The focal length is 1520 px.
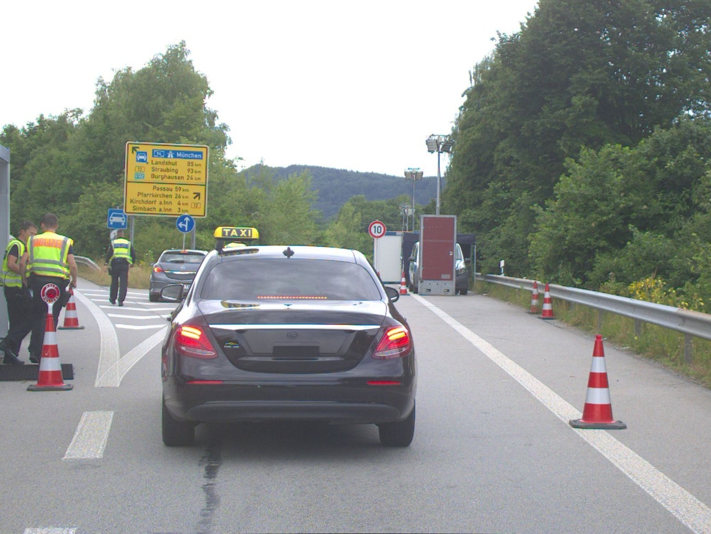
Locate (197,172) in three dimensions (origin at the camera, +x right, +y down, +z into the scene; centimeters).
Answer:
(-634, -377, 6139)

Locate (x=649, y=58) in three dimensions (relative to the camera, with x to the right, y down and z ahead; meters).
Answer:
(9.58, -6.74, 49.50)

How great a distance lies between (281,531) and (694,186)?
27.1 meters

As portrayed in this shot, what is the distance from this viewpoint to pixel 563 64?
170 feet

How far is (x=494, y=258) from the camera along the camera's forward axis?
57949 millimetres

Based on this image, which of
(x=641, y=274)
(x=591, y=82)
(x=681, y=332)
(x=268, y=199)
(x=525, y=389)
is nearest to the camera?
(x=525, y=389)

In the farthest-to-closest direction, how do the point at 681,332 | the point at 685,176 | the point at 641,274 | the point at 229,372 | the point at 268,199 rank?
the point at 268,199 → the point at 685,176 → the point at 641,274 → the point at 681,332 → the point at 229,372

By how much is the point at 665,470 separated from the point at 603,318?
60.1 feet

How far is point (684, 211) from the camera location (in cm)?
3311

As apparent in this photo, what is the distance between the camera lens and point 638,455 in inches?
436

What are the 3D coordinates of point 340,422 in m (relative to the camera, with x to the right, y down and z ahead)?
(-0.10, 1.02, 10.08)

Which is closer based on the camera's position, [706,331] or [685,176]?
[706,331]

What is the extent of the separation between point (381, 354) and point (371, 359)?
119 mm

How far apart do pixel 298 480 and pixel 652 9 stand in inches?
1691

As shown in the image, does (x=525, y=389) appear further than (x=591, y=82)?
No

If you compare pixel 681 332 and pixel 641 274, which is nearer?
pixel 681 332

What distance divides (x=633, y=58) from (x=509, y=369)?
3403cm

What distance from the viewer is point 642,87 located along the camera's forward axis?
1964 inches

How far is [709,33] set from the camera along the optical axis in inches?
2039

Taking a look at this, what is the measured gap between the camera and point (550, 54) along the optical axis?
51386 mm

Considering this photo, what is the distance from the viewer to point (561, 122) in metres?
50.6

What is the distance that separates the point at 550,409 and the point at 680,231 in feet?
64.9

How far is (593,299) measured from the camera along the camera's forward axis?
3010cm
